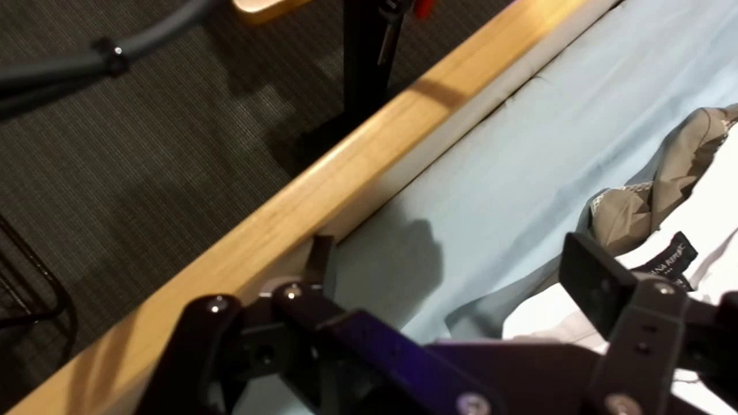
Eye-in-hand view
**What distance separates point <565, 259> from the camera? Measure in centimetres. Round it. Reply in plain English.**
Point <565, 259> is at a depth of 16 cm.

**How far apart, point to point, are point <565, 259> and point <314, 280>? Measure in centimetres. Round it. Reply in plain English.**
The 3D distance between point <565, 259> and point <314, 280> comes to 10 cm.

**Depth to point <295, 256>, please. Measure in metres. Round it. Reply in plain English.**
In camera coordinates, point <295, 256> has a depth of 0.15 m.

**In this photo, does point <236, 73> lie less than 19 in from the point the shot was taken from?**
no

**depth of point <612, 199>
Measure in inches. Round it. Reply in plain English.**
Along the camera's viewing axis, point <612, 199> is 12 in out.

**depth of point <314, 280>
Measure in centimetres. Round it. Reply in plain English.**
Measured from the camera, point <314, 280> is 12 cm away.

